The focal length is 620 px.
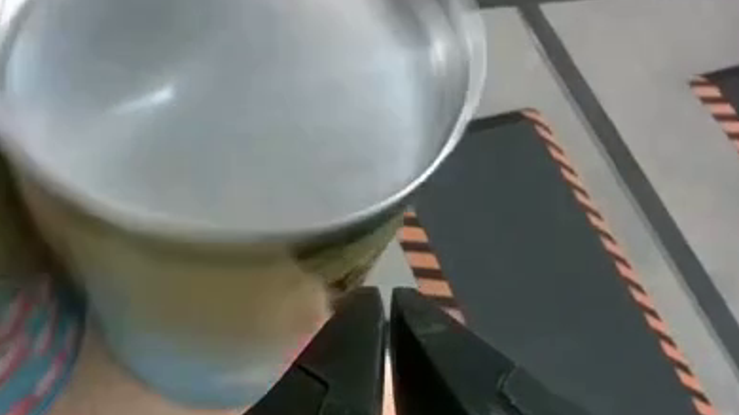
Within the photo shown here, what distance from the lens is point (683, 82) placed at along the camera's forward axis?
1.78 metres

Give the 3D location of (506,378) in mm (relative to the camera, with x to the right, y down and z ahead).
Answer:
(16, 20, 71)

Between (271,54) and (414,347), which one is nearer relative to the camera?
(414,347)

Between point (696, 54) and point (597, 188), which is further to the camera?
point (696, 54)

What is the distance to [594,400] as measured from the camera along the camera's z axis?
1.21 m

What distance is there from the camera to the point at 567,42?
1737mm

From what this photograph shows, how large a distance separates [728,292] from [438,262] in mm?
715

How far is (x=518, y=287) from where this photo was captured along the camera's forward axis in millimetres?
1297

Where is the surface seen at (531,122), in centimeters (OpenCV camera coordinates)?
(39.6, -20.9, 153.5)

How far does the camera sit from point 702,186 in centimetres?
159.8

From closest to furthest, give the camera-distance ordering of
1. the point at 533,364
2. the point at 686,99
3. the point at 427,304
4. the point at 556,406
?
the point at 556,406 → the point at 427,304 → the point at 533,364 → the point at 686,99

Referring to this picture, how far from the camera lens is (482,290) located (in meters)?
1.27

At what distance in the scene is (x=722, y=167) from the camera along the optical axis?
1.65 metres

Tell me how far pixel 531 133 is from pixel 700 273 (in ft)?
1.66

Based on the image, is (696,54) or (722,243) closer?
(722,243)

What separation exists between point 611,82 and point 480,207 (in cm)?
63.1

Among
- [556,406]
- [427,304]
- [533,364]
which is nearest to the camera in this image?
[556,406]

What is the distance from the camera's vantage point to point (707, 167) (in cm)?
163.6

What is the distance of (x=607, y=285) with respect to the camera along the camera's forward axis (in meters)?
1.36

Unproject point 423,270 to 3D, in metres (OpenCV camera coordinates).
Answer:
(0.108, 0.128, 1.265)

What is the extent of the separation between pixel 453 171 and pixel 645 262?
489 millimetres

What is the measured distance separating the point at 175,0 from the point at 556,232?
4.464 feet

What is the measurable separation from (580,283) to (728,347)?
36.9 centimetres
